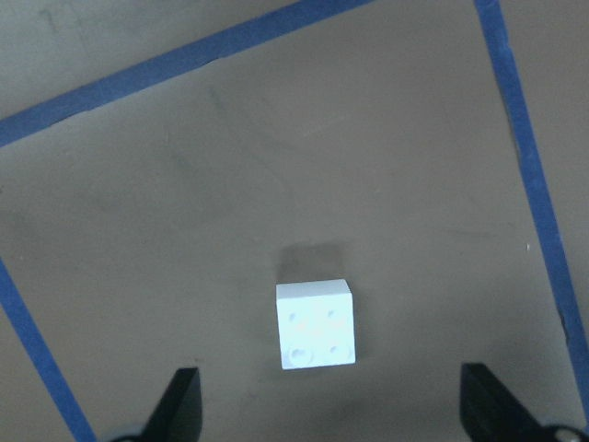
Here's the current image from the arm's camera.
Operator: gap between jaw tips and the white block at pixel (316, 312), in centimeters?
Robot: Something like 2.6 centimeters.
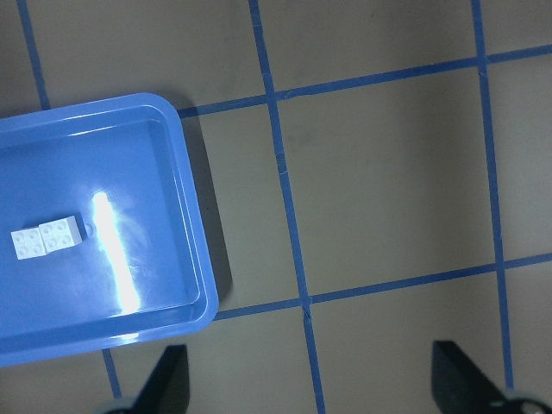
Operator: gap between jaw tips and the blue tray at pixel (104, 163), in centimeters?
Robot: Something like 37.0 centimeters.
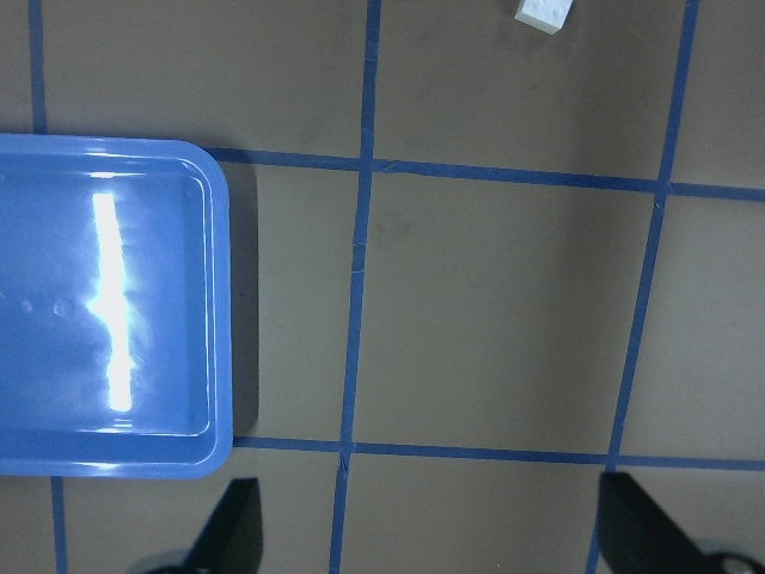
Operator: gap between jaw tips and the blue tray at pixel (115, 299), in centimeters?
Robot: Something like 36.6 centimeters.
